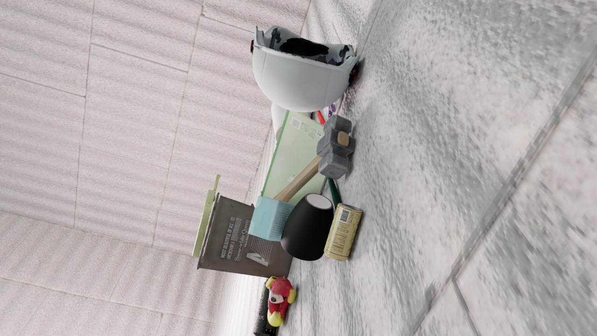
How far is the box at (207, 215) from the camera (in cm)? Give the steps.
Opposite edges: (217, 174), (196, 257)
True size ≈ 22.3 cm
Size in pixels = √((217 − 196)² + (257 − 174)²) = 86 px
Focal length ≈ 430 px
Distance from the camera = focal length × true size / size in pixels = 430 × 22.3 / 86 = 111.5 cm
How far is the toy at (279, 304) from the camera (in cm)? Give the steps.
Opposite edges: (273, 276), (276, 327)
True size ≈ 11.2 cm
Size in pixels = √((276 − 273)² + (327 − 276)²) = 51 px
Distance from the camera = focal length × true size / size in pixels = 430 × 11.2 / 51 = 94.4 cm
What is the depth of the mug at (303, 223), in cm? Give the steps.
Opposite edges: (317, 193), (299, 259)
True size ≈ 12.3 cm
Size in pixels = √((317 − 299)² + (259 − 193)²) = 68 px
Distance from the camera = focal length × true size / size in pixels = 430 × 12.3 / 68 = 77.8 cm
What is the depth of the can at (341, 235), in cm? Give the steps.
Opposite edges: (351, 205), (334, 259)
True size ≈ 8.3 cm
Size in pixels = √((351 − 334)² + (259 − 205)²) = 57 px
Distance from the camera = focal length × true size / size in pixels = 430 × 8.3 / 57 = 62.6 cm
